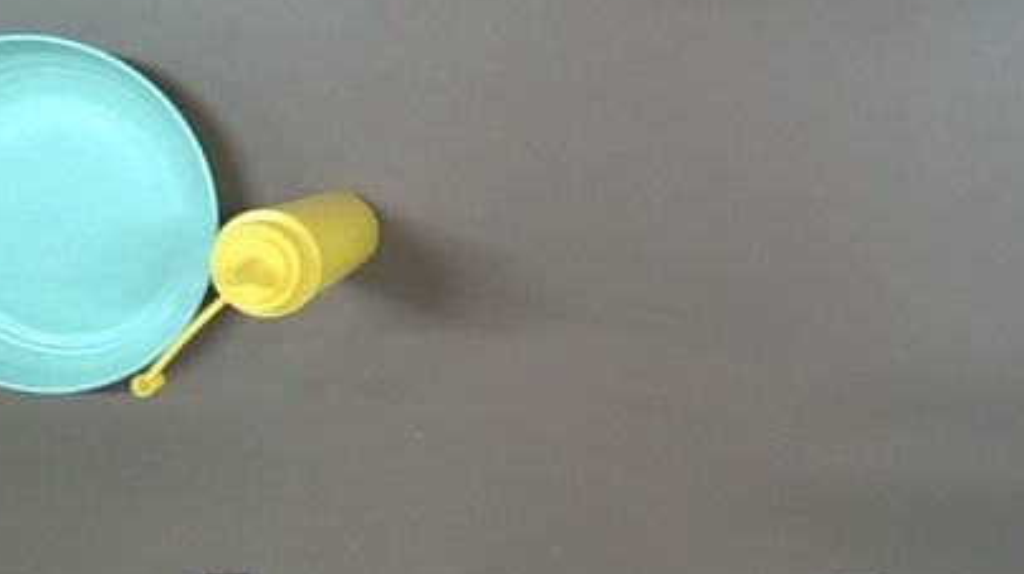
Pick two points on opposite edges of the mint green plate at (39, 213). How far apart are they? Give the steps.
Actual size ≈ 19.8 cm
Edge pixels: (37, 36), (37, 393)
Size in the image = 393 − 36 = 357 px
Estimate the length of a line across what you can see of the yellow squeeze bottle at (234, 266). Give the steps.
Actual size ≈ 3.8 cm
Edge pixels: (218, 237), (263, 316)
Size in the image = √((263 − 218)² + (316 − 237)²) = 91 px
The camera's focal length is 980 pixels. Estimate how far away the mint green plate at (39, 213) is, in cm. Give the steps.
Depth = focal length × actual size / size in the image = 980 × 19.8 / 357 = 54.4 cm
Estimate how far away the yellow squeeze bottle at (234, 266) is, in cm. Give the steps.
Depth = focal length × actual size / size in the image = 980 × 3.8 / 91 = 40.9 cm
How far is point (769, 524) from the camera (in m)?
0.58
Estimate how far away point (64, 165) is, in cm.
54.9
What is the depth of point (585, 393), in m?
0.57
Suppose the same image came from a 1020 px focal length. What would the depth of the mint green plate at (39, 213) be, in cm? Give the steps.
Depth = focal length × actual size / size in the image = 1020 × 19.8 / 357 = 56.6 cm
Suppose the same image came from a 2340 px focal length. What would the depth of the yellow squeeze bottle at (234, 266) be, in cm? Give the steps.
Depth = focal length × actual size / size in the image = 2340 × 3.8 / 91 = 97.7 cm
